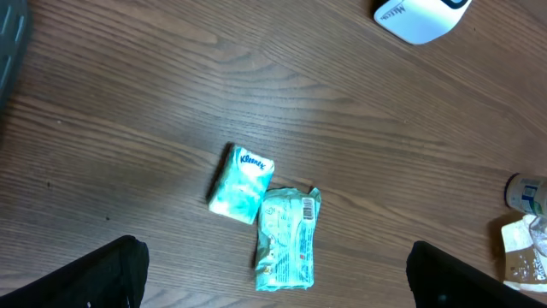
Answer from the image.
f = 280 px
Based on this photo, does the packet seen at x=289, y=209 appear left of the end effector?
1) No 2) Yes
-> 1
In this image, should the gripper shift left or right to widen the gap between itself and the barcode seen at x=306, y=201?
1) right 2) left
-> 2
